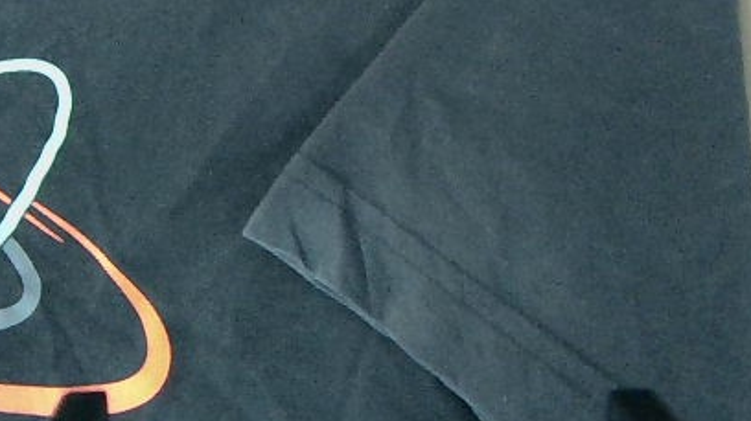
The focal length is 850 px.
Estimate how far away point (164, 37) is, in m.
0.233
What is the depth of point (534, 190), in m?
0.205
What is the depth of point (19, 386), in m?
0.224
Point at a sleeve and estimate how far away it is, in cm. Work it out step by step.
Location: (521, 193)
Edges: (325, 119), (742, 86)
Size in pixels = sqrt((742 - 325)^2 + (119 - 86)^2) = 418 px
Real size ≈ 10.1 cm
Distance from the camera = focal length * real size / size in pixels = 850 * 10.1 / 418 = 20.5 cm
